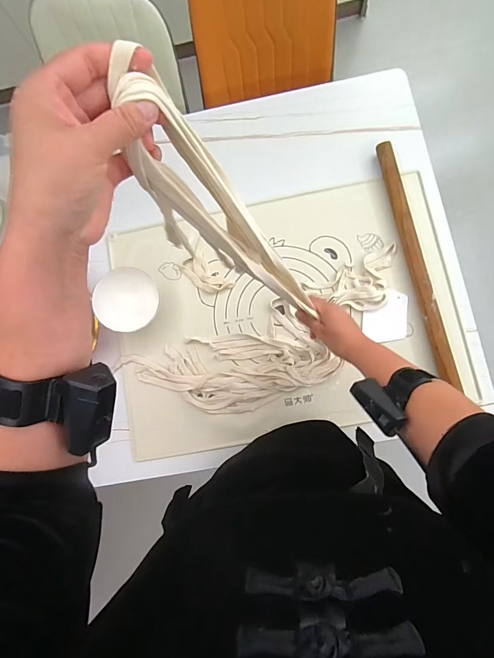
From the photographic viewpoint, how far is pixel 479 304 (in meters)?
1.908

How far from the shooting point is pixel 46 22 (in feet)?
2.649

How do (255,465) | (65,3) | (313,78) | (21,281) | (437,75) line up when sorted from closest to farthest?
(21,281) → (255,465) → (65,3) → (313,78) → (437,75)

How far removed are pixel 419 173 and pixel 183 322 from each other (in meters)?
0.591

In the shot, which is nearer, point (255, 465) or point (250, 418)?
point (255, 465)

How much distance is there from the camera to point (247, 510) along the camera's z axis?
592 millimetres

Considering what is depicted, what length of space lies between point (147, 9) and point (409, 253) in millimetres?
780

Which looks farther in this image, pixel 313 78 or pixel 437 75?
pixel 437 75

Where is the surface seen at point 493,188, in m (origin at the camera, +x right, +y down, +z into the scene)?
(1.167, -0.665, 1.628)

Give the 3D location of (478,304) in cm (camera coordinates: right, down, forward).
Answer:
(128.8, -13.5, 191.3)

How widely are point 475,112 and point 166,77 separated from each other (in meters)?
1.468

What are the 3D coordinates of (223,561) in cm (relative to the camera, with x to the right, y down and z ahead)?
(-3.9, 38.1, 56.5)

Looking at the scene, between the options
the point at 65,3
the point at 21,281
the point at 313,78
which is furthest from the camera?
the point at 313,78

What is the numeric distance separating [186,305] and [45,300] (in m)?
0.491

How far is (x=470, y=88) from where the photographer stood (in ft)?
4.994

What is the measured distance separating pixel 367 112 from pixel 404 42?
1174 millimetres

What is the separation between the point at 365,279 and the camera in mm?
702

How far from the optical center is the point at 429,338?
26.10 inches

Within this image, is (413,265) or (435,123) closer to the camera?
(413,265)

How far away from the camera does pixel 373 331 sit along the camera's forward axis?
687 mm

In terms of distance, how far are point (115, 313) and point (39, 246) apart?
18.63 inches

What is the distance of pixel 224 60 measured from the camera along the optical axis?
0.946 metres

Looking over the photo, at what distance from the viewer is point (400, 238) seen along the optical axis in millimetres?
693
